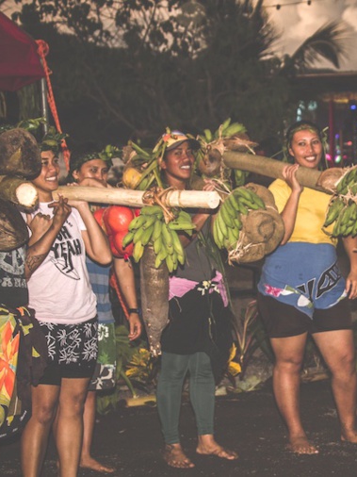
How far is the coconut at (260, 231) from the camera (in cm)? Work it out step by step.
Opposite edges: (266, 207), (266, 255)
Real span: about 27.3 cm
Span in the image = 255 - 207 = 48 px
Focal length: about 850 px
Depth = focal length * real span / span in the image = 850 * 27.3 / 48 = 483.4 cm
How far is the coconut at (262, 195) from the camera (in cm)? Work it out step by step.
Opposite edges: (249, 182), (276, 209)
Real span: about 23.4 cm
Span in the image = sqrt((276 - 249)^2 + (209 - 182)^2) = 38 px
Depth = focal length * real span / span in the image = 850 * 23.4 / 38 = 523.4 cm
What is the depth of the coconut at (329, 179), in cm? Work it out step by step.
Opposite edges: (338, 167), (324, 192)
Real span: about 16.3 cm
Span in the image = sqrt((338 - 324)^2 + (192 - 167)^2) = 29 px
Depth = focal length * real span / span in the image = 850 * 16.3 / 29 = 477.8 cm
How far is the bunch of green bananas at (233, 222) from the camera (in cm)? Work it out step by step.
Opposite edges: (253, 191), (214, 242)
Real span: about 36.4 cm
Span in the image = sqrt((253 - 214)^2 + (242 - 191)^2) = 64 px
Depth = focal length * real span / span in the image = 850 * 36.4 / 64 = 483.4 cm
